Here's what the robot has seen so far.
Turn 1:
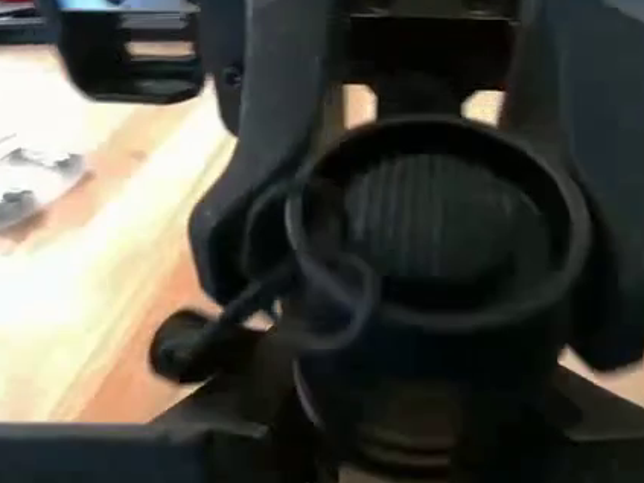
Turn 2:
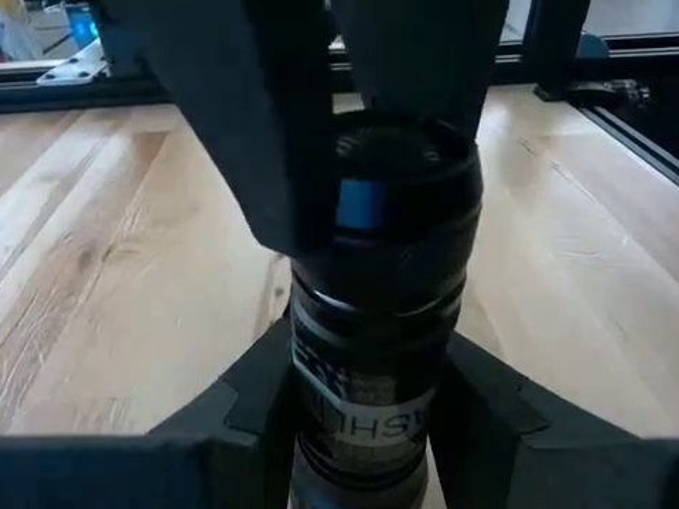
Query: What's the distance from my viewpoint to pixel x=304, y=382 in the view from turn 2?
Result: Maybe 7.3 centimeters.
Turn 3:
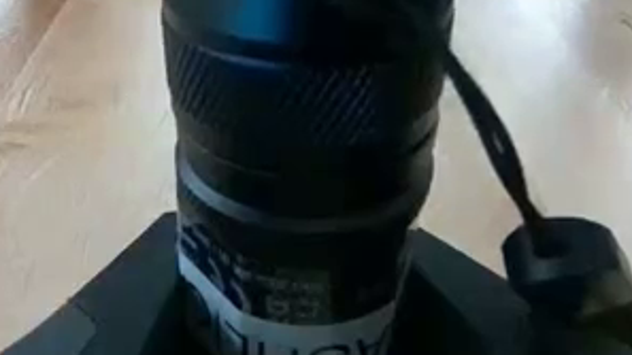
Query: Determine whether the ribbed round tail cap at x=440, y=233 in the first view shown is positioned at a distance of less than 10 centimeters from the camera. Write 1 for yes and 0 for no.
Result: 1
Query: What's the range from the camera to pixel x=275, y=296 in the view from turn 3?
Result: I'd estimate 7.7 centimeters.
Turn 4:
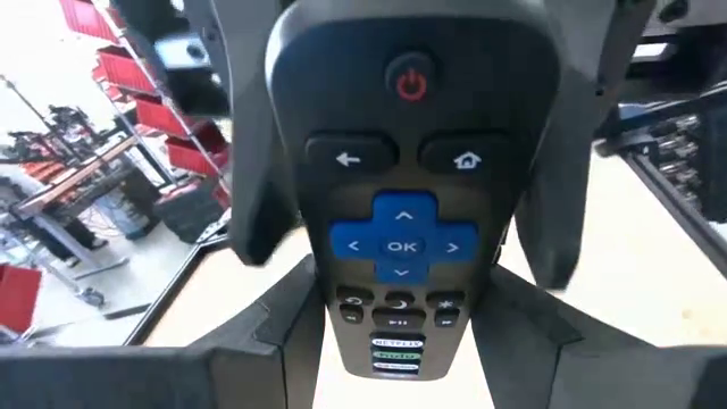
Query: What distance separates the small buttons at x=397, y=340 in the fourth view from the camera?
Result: Maybe 10.5 centimeters.
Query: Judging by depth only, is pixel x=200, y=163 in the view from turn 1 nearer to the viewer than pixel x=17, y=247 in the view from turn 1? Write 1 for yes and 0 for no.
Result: 0
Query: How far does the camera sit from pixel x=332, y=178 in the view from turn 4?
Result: Depth: 6.6 centimeters.
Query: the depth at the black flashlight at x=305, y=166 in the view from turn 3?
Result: Somewhere near 6.9 centimeters.
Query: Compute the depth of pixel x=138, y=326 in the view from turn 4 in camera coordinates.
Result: Estimated at 58.7 centimeters.
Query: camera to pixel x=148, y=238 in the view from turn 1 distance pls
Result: 27.7 centimeters.
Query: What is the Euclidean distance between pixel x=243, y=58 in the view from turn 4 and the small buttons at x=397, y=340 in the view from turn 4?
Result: 8.2 centimeters or so.
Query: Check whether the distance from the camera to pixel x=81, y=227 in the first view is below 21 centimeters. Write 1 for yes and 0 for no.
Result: 0
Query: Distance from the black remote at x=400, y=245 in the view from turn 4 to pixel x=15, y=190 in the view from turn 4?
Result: Looks like 357.7 centimeters.
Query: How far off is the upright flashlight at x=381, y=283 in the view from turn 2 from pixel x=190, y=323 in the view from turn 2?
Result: Approximately 14.7 centimeters.
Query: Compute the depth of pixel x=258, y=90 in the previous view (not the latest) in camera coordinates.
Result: I'd estimate 6.5 centimeters.
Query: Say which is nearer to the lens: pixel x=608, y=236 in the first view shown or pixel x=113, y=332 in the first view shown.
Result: Pixel x=608, y=236 in the first view shown is nearer the lens.
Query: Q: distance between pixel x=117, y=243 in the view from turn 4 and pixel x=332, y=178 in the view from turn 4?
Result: Roughly 365.4 centimeters.
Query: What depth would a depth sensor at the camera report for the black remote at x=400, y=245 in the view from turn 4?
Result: Somewhere near 7.5 centimeters.
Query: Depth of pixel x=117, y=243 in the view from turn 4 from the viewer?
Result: Depth: 305.5 centimeters.
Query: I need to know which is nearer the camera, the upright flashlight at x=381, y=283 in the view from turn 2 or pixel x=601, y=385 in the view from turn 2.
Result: It looks like the upright flashlight at x=381, y=283 in the view from turn 2 is nearer.
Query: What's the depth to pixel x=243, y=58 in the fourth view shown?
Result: Maybe 7.0 centimeters.
